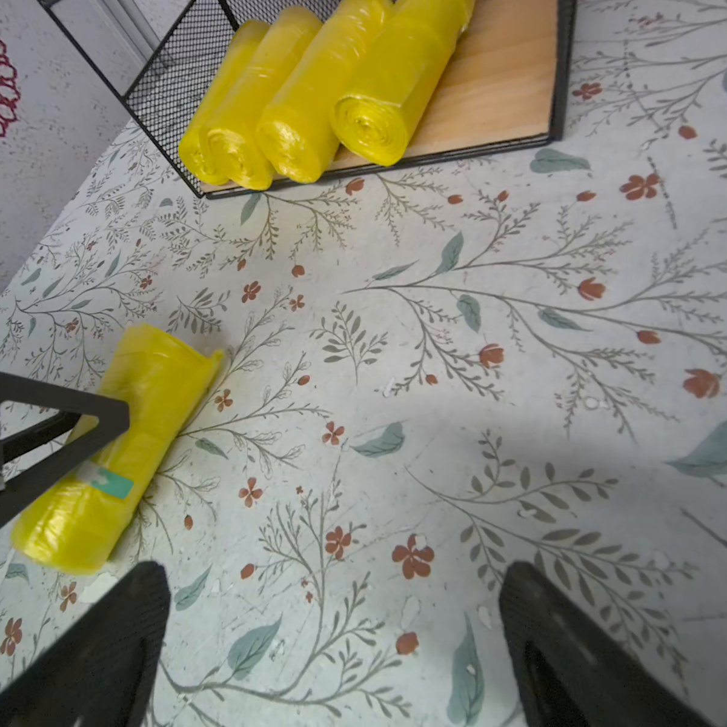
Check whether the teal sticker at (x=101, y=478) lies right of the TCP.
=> Nope
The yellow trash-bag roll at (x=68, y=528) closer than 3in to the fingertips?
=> Nope
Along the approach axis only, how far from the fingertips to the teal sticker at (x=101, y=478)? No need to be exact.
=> Still 10cm.
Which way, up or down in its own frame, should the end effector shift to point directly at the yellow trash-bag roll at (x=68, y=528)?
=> The gripper should go down.
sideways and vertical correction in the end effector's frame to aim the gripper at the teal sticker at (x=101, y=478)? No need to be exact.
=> Move 13cm left and 6cm down.
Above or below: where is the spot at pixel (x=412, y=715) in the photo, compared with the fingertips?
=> In the photo, the spot at pixel (x=412, y=715) is below the fingertips.
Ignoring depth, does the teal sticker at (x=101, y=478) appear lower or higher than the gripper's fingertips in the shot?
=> In the shot, the teal sticker at (x=101, y=478) appears higher than the gripper's fingertips.
